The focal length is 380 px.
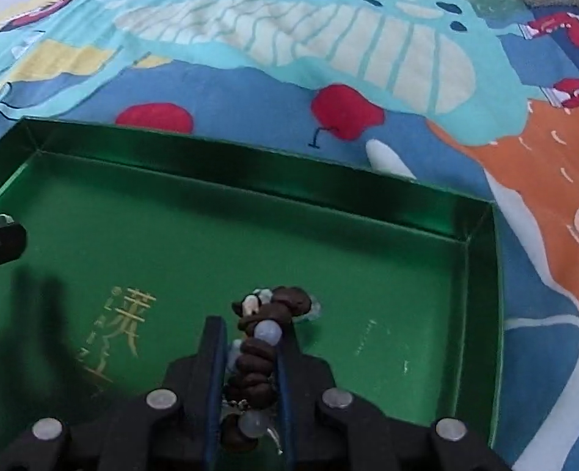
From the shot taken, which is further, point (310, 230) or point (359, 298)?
point (310, 230)

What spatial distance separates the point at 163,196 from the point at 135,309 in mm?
70

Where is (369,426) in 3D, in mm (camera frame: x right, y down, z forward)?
(17, 38, 67)

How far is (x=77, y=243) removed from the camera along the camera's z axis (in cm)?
17.8

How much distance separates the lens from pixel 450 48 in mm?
326

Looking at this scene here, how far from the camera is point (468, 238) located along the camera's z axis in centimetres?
17.6

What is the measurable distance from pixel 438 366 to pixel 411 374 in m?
0.013

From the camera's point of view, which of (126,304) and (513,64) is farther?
(513,64)

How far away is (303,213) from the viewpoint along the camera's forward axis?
0.191 m

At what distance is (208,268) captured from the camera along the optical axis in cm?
17.1

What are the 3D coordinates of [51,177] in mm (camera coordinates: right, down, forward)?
(-156, -38, 210)

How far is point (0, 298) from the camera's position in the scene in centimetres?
15.4

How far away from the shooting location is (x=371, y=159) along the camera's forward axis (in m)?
0.202

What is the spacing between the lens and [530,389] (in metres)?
0.116

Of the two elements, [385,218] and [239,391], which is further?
[385,218]

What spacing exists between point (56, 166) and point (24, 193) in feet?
0.098

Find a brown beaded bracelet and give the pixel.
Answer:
(261,360)

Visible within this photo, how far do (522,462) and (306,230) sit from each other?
0.146 m
